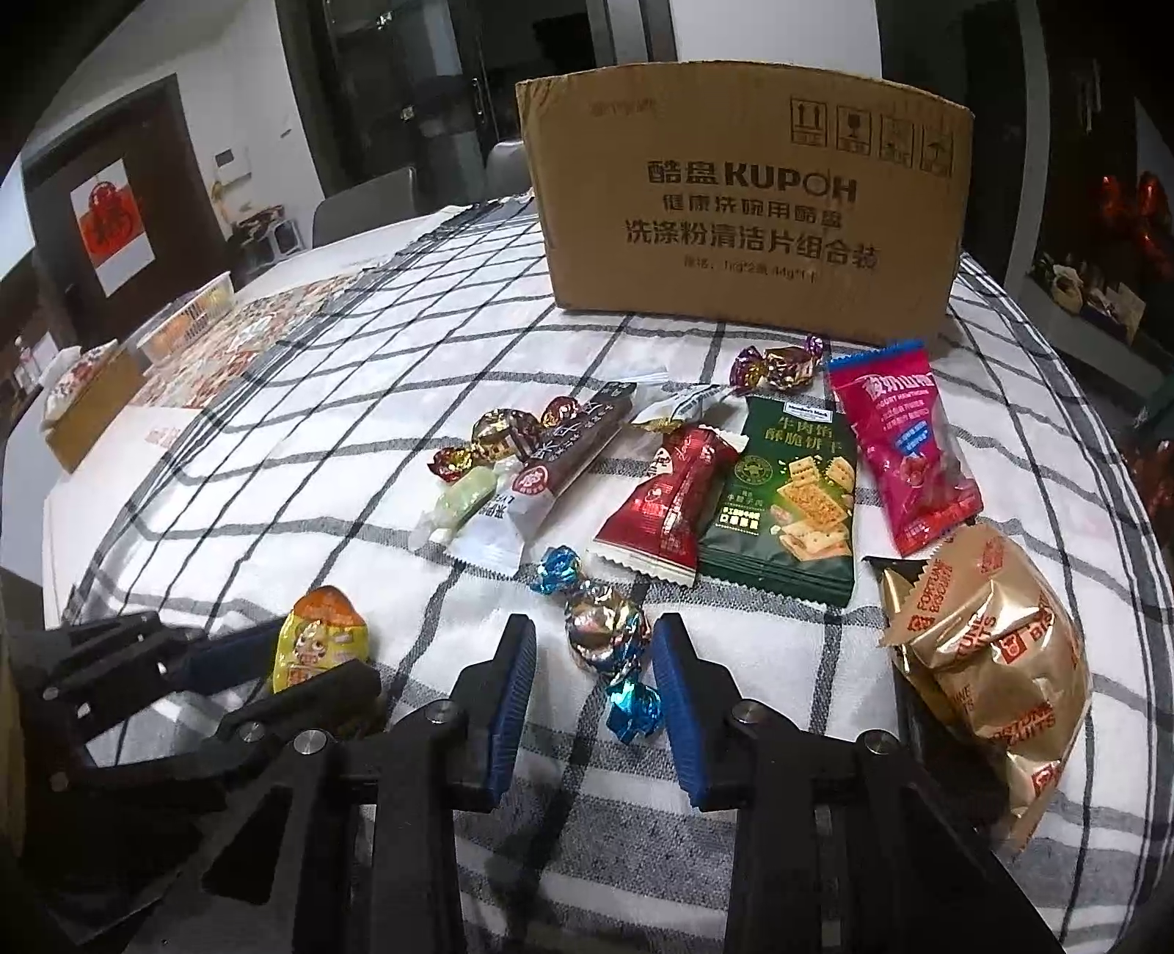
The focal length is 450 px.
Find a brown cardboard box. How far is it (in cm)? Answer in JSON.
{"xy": [789, 197], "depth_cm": 16.5}
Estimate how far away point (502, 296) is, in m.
0.309
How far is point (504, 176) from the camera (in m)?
0.649
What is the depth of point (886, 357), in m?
0.142
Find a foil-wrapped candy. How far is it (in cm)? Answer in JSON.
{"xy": [605, 624], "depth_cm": 11.9}
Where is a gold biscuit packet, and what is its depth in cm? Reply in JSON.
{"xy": [968, 614], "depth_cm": 7.1}
